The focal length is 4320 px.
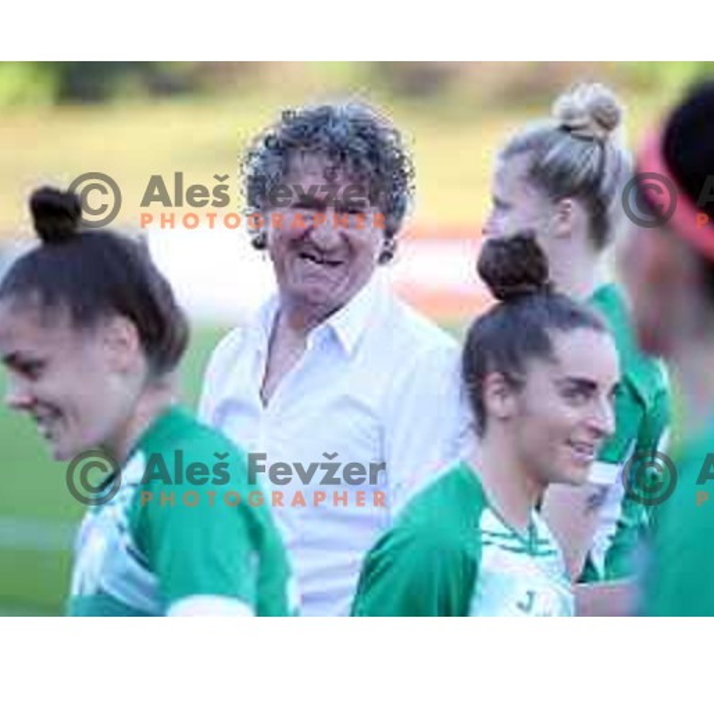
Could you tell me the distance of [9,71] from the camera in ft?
39.7

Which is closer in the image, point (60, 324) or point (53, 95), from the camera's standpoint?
point (60, 324)

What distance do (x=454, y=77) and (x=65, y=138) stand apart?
2.24 meters

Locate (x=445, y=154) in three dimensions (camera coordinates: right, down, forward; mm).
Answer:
(293, -670, 14341)

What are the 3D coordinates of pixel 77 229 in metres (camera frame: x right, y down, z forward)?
(-0.42, -0.19, 6.51)

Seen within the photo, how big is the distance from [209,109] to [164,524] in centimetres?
940

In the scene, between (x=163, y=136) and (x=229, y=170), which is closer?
(x=229, y=170)

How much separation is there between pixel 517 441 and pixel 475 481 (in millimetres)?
128

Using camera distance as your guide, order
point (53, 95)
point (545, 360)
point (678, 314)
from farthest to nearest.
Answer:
point (53, 95) > point (545, 360) > point (678, 314)

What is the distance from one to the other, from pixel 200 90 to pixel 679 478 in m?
12.3

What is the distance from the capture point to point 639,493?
8.02 metres

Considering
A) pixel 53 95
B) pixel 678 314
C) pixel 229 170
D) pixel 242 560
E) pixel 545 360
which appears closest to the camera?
pixel 678 314

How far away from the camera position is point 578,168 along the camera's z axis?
25.3 ft

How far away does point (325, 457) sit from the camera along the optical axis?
7614 mm

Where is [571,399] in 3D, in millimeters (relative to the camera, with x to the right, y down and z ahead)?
(360, 71, 7250)

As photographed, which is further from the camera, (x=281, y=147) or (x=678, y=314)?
(x=281, y=147)

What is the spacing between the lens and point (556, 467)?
7188mm

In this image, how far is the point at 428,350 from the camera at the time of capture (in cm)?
753

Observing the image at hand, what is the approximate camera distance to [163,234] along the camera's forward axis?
8219 mm

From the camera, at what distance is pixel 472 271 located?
30.7 ft

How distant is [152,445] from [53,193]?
681mm

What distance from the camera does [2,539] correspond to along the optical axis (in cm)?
1791

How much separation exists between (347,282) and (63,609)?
278 inches
